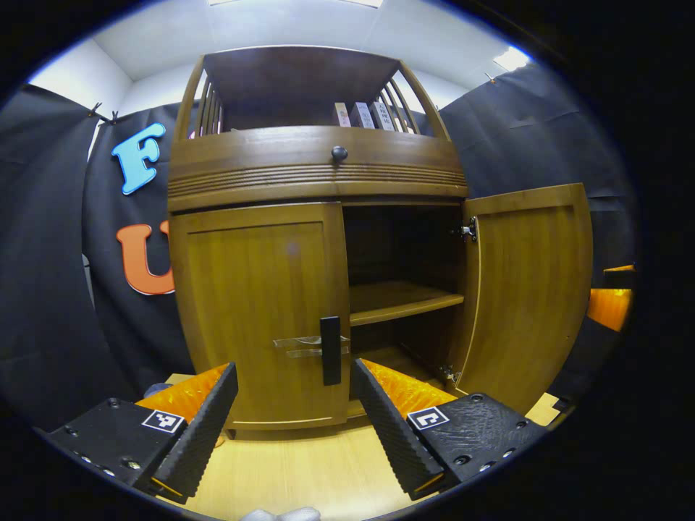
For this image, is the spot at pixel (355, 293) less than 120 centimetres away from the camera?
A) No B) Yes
B

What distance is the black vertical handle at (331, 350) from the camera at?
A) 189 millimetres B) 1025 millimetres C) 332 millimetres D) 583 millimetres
C

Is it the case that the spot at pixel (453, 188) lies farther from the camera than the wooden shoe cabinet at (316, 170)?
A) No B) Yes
B

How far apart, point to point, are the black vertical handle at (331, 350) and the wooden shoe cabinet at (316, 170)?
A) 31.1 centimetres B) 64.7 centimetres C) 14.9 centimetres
A

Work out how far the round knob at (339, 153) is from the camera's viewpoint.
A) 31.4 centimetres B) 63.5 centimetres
A

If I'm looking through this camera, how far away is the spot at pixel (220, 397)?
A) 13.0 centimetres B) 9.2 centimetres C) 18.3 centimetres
B

